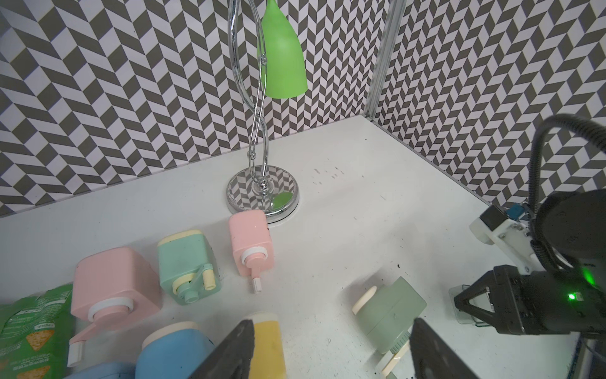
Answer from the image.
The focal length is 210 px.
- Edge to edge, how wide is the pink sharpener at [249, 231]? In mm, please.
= 55
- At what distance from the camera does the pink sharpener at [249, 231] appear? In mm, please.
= 304
